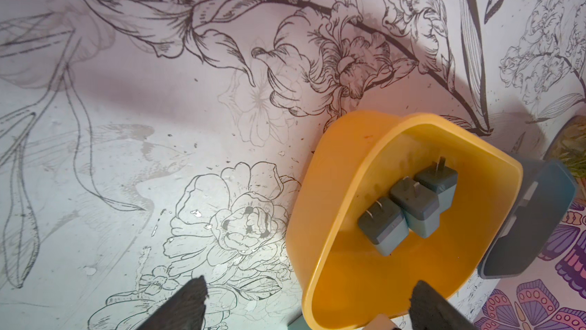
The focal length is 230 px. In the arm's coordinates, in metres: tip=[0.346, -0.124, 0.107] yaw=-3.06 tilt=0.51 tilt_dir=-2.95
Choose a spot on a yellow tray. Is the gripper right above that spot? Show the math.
Yellow tray: pixel (377, 147)
Where the gripper would land: (246, 186)
Gap right in the image ≈ 0.055 m
Gap up in the image ≈ 0.042 m
Image right, in the arm's axes = (cos(yaw), sin(yaw)) = (cos(-3.06), sin(-3.06)) = (-0.997, -0.082)
Image up, in the arm's axes = (-sin(yaw), cos(yaw)) = (0.082, -0.997)
Move = gap right * image right + gap up * image up = 0.055 * (-0.997, -0.082) + 0.042 * (0.082, -0.997) = (-0.051, -0.046) m
New position = tip + move = (0.346, -0.124) + (-0.051, -0.046) = (0.295, -0.170) m
Distance to move = sqrt((-0.051)^2 + (-0.046)^2) = 0.069 m
Lined up (within 0.02 m)? 0.069 >= 0.02, so no
